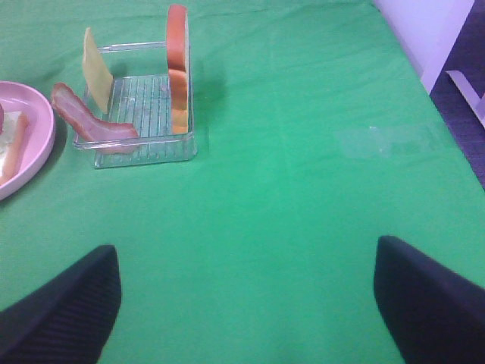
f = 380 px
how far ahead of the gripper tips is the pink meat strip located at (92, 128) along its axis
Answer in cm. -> About 33.7 cm, forward only.
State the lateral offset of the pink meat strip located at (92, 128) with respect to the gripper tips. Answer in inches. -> Approximately 6.7 in to the left.
